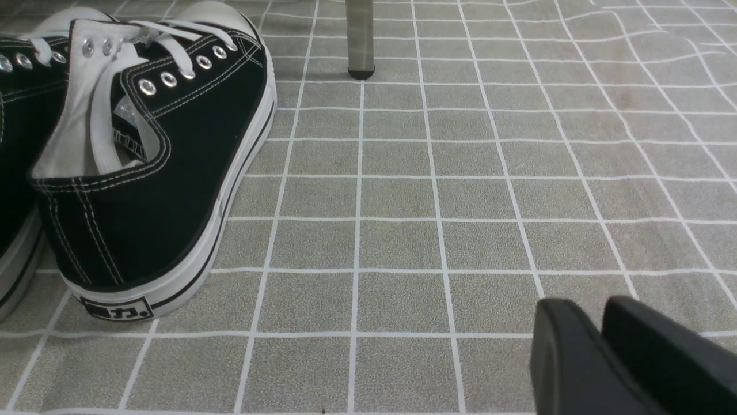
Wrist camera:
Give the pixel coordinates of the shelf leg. (360, 40)
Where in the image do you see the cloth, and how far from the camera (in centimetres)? Not found
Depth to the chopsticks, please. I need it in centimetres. Not in view
